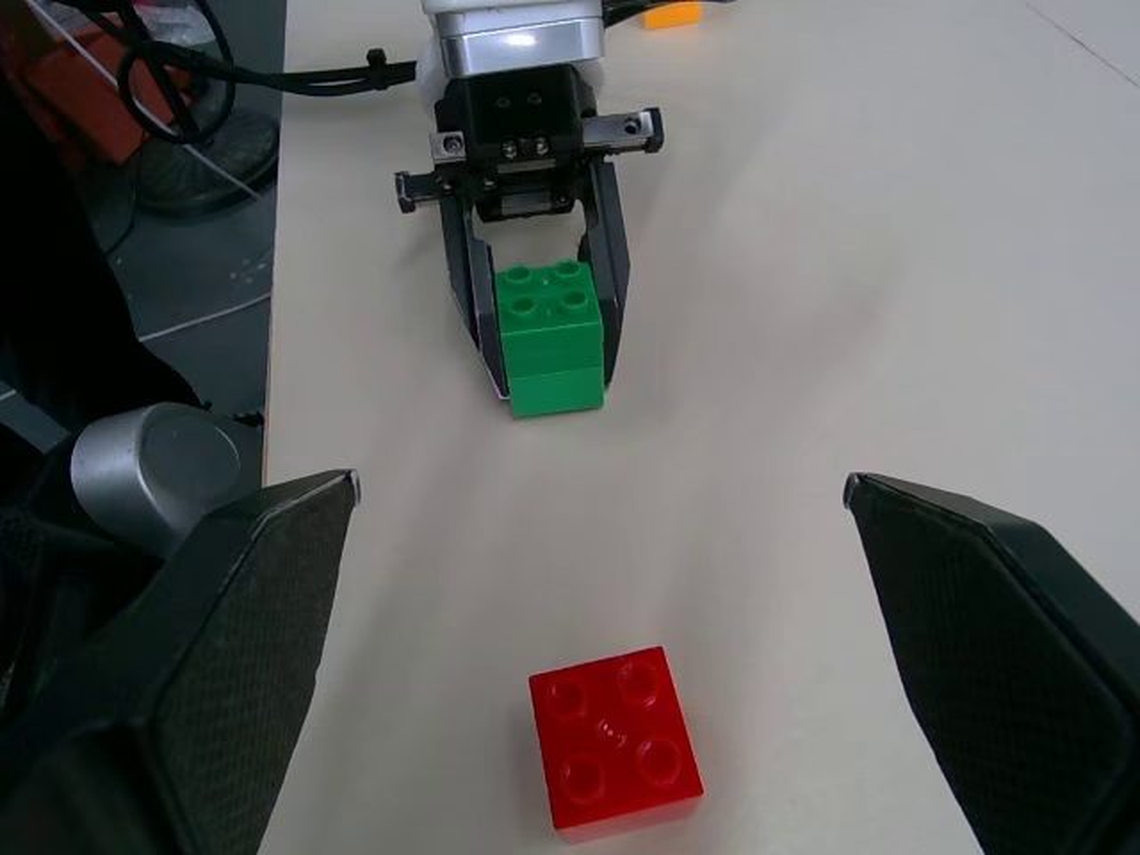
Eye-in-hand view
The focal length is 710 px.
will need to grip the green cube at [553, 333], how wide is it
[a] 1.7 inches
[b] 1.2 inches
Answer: b
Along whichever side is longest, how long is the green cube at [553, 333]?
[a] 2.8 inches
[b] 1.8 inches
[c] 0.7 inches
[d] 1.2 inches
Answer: b
